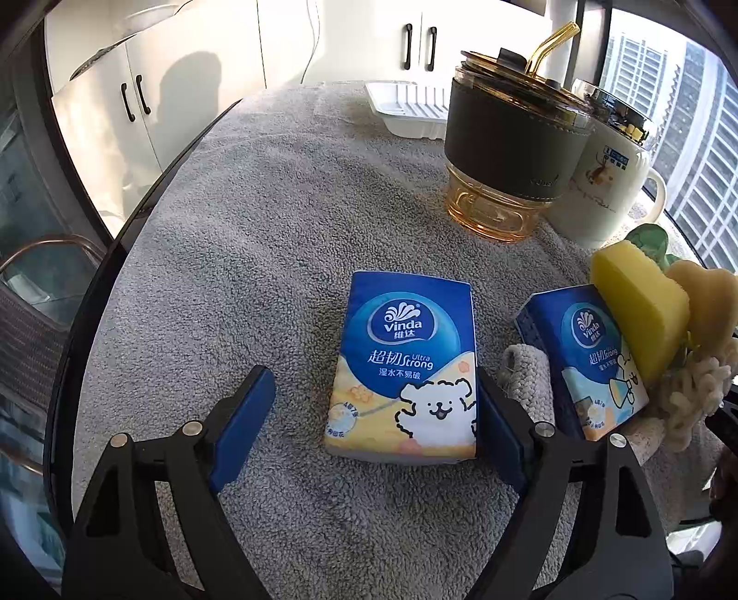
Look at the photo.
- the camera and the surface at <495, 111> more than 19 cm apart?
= No.
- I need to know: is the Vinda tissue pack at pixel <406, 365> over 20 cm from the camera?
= No.
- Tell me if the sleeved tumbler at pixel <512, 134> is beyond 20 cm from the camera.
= No.
